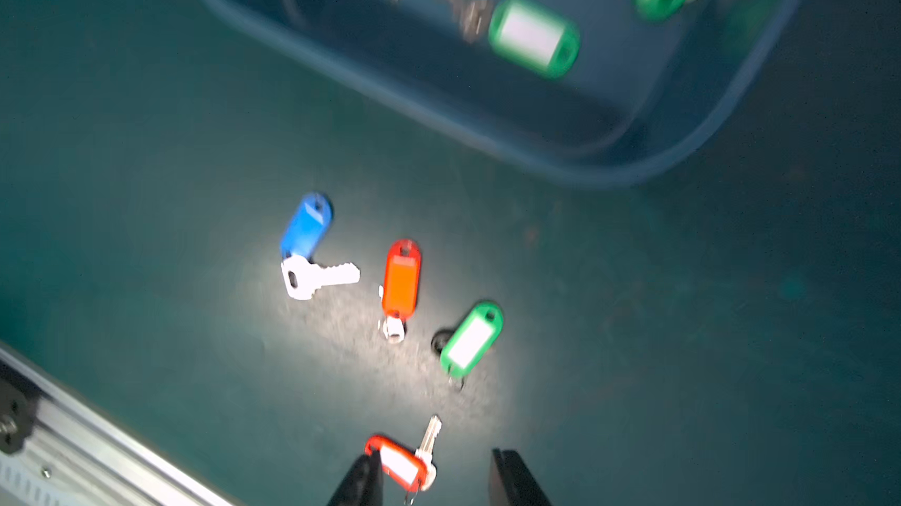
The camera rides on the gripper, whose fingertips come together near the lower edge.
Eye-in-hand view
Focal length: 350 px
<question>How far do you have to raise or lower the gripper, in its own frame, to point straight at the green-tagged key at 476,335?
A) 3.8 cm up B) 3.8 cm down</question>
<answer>B</answer>
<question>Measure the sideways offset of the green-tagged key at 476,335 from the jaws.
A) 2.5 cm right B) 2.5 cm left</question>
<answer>A</answer>
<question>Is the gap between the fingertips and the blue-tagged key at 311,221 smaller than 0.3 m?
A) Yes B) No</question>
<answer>A</answer>
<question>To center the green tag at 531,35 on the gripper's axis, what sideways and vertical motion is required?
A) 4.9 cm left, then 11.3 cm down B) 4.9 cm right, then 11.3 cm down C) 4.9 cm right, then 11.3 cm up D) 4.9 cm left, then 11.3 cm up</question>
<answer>C</answer>
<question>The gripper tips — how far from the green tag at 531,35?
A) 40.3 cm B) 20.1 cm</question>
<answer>B</answer>
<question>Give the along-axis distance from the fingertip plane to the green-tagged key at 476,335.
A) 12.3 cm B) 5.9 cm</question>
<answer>A</answer>
